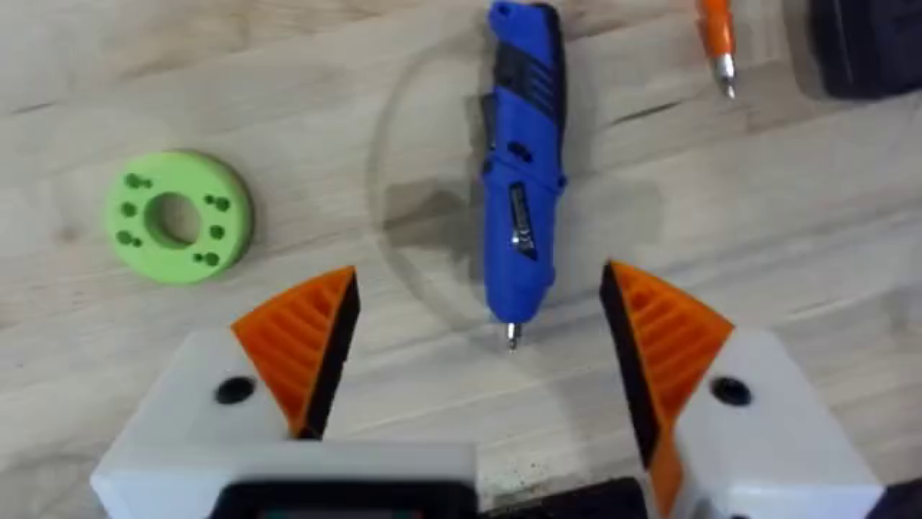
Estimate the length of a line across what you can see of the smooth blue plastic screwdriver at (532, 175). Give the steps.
True size ≈ 5.3 cm
Edges: (481, 175), (564, 175)
Apparent size = 564 - 481 = 83 px
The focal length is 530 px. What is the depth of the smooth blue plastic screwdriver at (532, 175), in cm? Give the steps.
Distance from the camera = focal length · true size / apparent size = 530 · 5.3 / 83 = 33.8 cm
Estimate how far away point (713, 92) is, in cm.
36.5
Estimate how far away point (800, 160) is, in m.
0.378
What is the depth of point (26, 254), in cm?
37.0
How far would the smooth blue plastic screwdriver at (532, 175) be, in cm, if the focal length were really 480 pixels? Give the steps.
Distance from the camera = focal length · true size / apparent size = 480 · 5.3 / 83 = 30.7 cm
